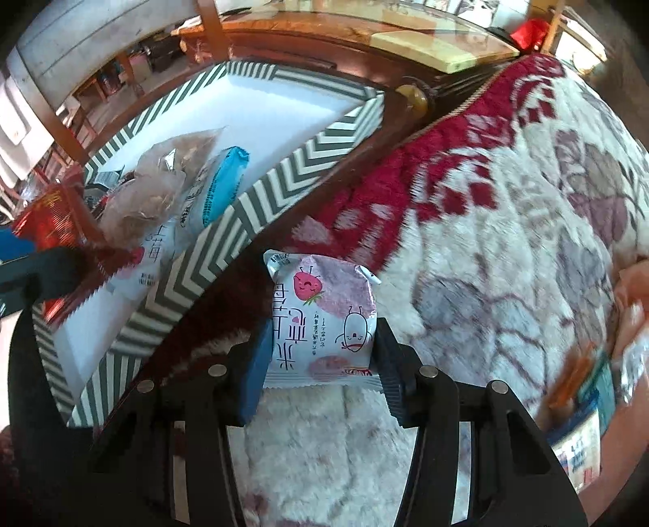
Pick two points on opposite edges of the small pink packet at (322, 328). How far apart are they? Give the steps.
Real size ≈ 6.0 cm
Edges: (322, 256), (322, 383)
Size in pixels = 383 - 256 = 127 px
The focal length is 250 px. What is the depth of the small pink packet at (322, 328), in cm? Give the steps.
Depth = focal length * real size / size in pixels = 250 * 6.0 / 127 = 11.8 cm
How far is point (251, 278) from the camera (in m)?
0.16
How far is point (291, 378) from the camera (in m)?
0.11
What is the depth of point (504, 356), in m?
0.12
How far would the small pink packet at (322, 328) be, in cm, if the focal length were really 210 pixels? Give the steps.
Depth = focal length * real size / size in pixels = 210 * 6.0 / 127 = 9.9 cm
